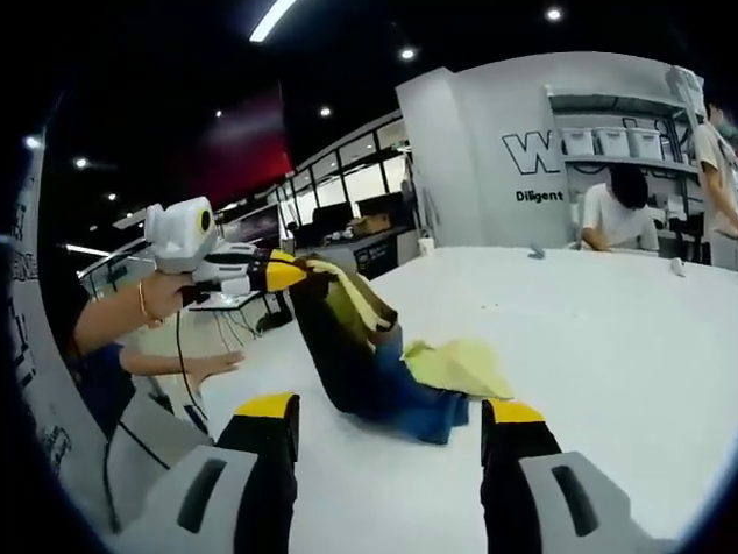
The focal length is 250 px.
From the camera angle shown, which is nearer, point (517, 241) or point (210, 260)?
point (210, 260)

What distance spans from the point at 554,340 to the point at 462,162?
2451 mm

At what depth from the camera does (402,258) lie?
2751 mm

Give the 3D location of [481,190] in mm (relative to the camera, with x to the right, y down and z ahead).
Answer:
(1210, -964, 2382)

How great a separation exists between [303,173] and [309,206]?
81.8 centimetres

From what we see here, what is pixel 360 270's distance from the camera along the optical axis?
8.081 feet

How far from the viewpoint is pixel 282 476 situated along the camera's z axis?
0.190ft

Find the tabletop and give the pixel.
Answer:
[602,334]

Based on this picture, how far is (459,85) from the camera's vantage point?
82.12 inches

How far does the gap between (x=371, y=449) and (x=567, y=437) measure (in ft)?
0.793

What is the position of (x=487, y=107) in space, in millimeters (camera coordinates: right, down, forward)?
(1251, -1888, 2006)

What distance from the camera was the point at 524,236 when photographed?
2.274 meters

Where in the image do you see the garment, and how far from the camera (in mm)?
(381,357), 286 mm

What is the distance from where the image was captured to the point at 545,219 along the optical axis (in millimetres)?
2041

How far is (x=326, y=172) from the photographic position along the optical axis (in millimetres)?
4797

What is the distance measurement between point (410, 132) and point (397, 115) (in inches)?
43.46

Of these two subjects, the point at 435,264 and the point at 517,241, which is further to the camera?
the point at 517,241

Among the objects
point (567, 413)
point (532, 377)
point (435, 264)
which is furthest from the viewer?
point (435, 264)

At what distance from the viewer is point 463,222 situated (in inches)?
99.48
